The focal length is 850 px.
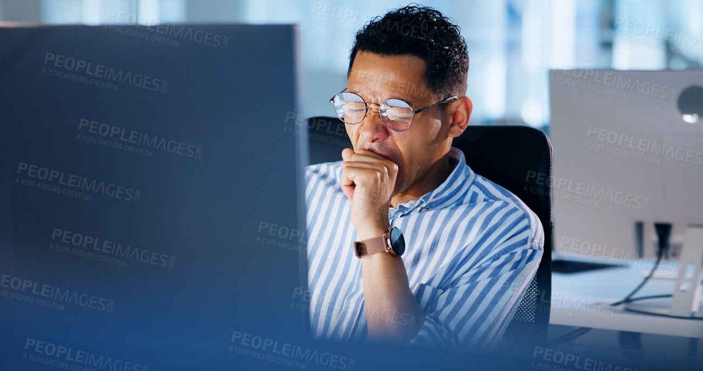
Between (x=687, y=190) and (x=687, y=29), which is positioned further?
(x=687, y=29)

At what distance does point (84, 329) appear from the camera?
0.81m

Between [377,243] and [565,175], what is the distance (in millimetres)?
775

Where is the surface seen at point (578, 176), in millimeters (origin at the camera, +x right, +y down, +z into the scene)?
(542, -22, 2005)

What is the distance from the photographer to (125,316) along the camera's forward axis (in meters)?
0.87

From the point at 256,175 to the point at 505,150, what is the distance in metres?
0.98

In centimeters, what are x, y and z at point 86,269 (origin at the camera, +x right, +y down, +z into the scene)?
(-27, 9, 88)

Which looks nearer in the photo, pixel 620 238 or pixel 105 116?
pixel 105 116

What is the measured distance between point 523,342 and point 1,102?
40.2 inches

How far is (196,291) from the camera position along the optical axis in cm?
85

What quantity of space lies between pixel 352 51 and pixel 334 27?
3095mm

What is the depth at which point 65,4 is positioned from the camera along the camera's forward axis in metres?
4.51

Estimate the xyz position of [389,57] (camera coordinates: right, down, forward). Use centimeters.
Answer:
(7, -23, 153)

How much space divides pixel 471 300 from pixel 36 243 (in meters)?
0.81

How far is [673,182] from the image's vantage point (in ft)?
6.25

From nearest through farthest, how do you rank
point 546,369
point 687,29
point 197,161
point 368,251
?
point 546,369 < point 197,161 < point 368,251 < point 687,29

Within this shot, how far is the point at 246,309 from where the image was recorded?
834 mm

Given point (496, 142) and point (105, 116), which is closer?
point (105, 116)

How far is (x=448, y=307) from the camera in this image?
4.90 feet

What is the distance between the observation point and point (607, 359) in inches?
27.9

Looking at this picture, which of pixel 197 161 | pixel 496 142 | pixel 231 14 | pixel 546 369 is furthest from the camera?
pixel 231 14

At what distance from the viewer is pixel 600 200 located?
201 centimetres

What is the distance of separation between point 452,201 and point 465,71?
0.84 feet
